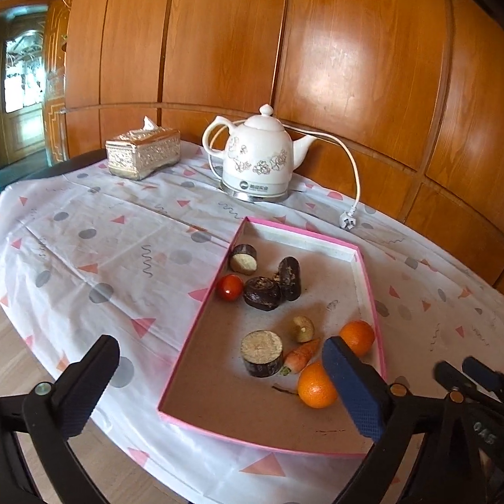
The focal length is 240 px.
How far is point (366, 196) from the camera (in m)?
0.483
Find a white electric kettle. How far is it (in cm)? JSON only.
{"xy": [260, 157], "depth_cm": 41.9}
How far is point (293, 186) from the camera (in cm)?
53.8
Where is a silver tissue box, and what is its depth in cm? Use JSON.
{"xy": [137, 153], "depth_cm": 48.2}
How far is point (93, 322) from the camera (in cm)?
22.7
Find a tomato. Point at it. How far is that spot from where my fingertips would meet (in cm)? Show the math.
Where the fingertips would meet: pixel (219, 328), depth ≈ 13.1 cm
Tomato: pixel (229, 287), depth ≈ 25.3 cm
Forward = object depth - fingertip depth = 25.3 - 13.1 = 12.2 cm
Right of the fingertips ≈ 1.0 cm
Down from the fingertips ≈ -1.2 cm
Distance = sqrt(forward^2 + right^2 + down^2) = sqrt(12.2^2 + 1.0^2 + (-1.2)^2) = 12.3 cm
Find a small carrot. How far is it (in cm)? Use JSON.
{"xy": [297, 358], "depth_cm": 19.6}
